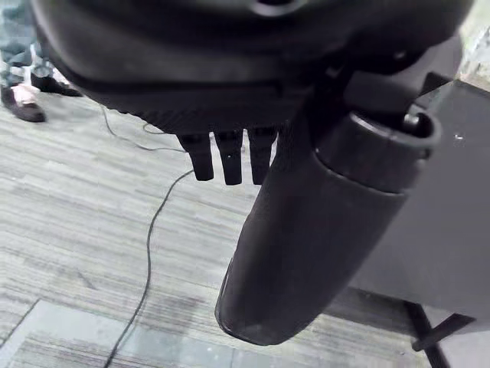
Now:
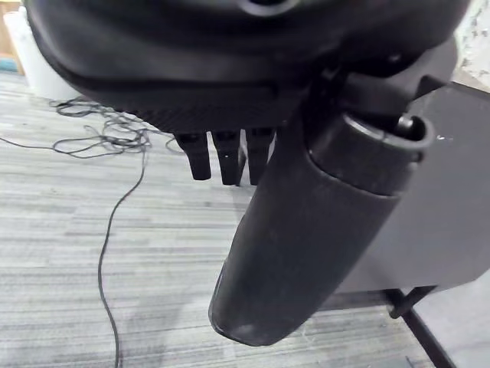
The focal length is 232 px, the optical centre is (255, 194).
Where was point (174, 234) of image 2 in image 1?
[216, 211]
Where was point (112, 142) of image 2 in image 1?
hidden
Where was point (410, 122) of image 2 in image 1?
on the gripper
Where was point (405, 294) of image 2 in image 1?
[433, 325]
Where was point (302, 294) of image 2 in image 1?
on the gripper
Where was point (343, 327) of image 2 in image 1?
[354, 338]
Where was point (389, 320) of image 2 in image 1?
[409, 351]
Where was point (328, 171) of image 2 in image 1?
on the gripper
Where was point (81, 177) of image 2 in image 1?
[158, 151]
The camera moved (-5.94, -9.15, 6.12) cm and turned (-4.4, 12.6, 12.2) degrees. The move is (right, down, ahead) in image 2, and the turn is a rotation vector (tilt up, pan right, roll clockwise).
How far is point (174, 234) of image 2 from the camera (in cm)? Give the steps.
Same point in image 1: (216, 211)
Lens distortion: small
Without the rotation = (216, 211) rotated by (4.4, -12.6, -12.2) degrees = (164, 208)
Shift in y = 208 - 234 = -26 px
Pixels from centre = 208 - 194 = 14 px
Depth = (focal length * move down - pixels from centre * move ahead) / shift = (232 * (-9.15) - 14 * 6.12) / (-26) = (-2122.8 - 85.68) / (-26) = -2208.48 / (-26) = 84.9 cm
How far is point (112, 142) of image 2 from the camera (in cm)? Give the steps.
Same point in image 1: hidden, so can't triangulate
Depth ~ 119.1 cm
